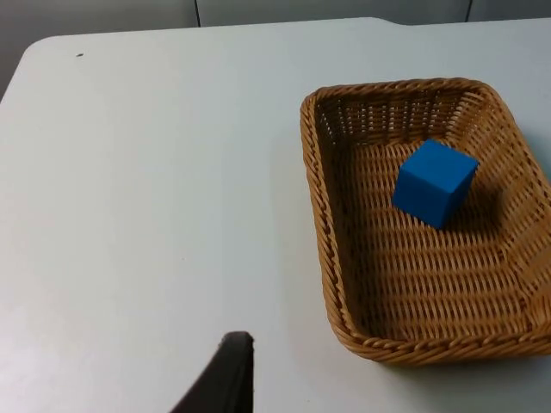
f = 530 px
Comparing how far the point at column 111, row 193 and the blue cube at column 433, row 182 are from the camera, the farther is the point at column 111, row 193.
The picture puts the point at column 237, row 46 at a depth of 0.726 m.
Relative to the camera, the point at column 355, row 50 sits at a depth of 0.707 m.
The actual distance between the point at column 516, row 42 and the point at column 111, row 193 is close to 0.550 m.
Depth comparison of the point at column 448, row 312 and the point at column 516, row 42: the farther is the point at column 516, row 42.
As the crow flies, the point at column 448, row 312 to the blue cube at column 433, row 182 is 0.111 m.
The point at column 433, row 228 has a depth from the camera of 0.494 m.
